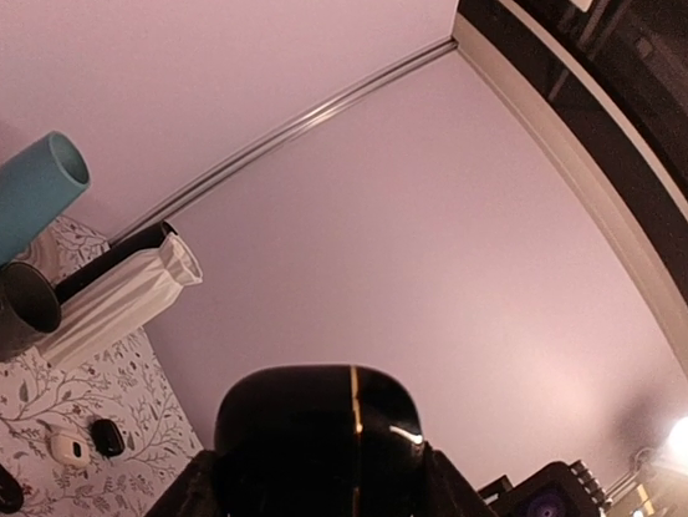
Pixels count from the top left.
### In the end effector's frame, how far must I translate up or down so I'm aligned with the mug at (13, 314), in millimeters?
116 millimeters down

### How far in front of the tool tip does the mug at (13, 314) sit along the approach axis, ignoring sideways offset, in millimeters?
226 millimeters

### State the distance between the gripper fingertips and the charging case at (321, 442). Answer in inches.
1 inch

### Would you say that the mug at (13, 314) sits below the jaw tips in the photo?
no

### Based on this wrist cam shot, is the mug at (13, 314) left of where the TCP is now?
yes

